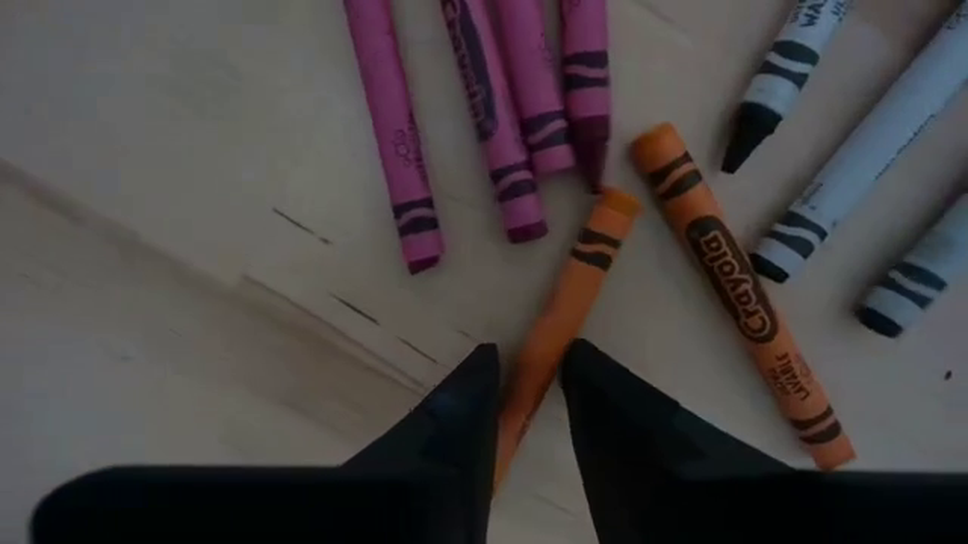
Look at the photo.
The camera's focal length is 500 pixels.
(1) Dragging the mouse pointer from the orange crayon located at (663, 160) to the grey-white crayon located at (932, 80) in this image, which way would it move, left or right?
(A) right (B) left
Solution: (A)
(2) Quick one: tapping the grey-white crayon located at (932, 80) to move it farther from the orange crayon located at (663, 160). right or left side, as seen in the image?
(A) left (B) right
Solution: (A)
